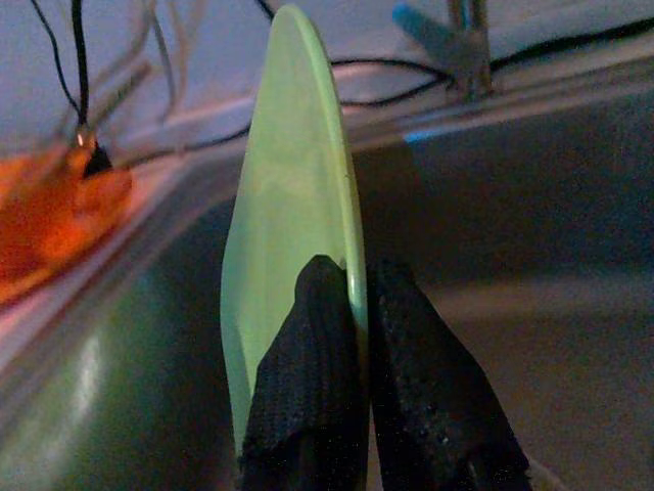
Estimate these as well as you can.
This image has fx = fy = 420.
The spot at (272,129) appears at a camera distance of 17.2 centimeters.
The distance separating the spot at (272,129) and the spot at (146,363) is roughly 16.8 centimeters.
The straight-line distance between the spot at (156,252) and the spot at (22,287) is 8.9 centimeters.
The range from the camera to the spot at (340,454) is 6.0 centimeters.
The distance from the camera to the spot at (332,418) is 5.7 centimeters.
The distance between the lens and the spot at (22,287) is 27.4 centimeters.
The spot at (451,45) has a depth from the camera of 28.0 centimeters.
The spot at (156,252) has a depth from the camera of 28.4 centimeters.
